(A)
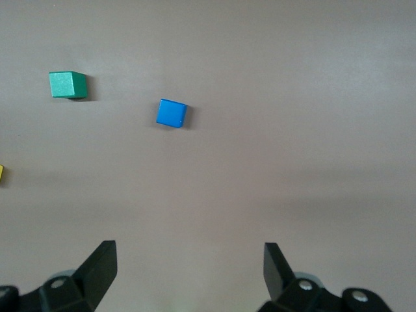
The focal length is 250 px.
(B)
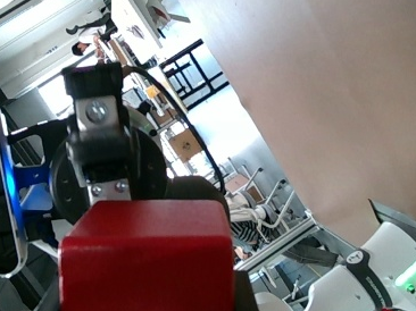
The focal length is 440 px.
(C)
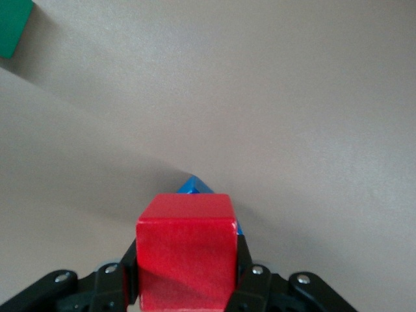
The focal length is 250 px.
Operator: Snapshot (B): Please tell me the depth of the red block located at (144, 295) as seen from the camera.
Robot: In camera coordinates, the red block located at (144, 295) has a depth of 12.6 cm.
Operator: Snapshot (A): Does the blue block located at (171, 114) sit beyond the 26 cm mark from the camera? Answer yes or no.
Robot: Yes.
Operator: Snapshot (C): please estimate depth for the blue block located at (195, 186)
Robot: From the lens, the blue block located at (195, 186) is about 19.2 cm away.
